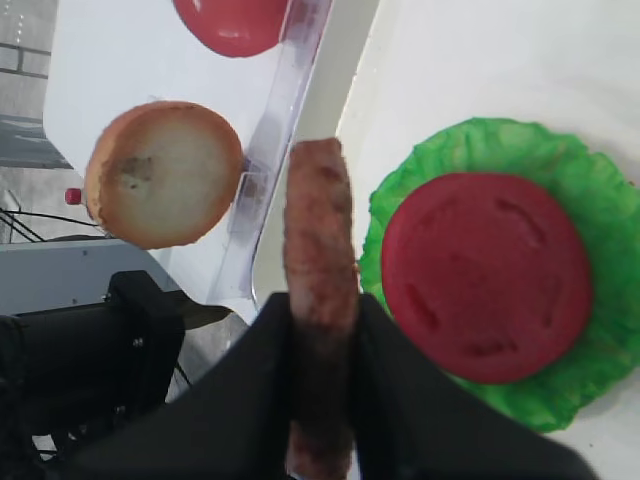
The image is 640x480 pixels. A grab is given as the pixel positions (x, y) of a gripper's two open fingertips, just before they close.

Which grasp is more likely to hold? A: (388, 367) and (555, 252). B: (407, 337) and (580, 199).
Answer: B

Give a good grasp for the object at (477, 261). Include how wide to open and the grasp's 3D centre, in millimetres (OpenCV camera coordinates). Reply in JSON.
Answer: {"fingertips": [[464, 162], [481, 392]], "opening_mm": 90, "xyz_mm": [59, 20, 193]}

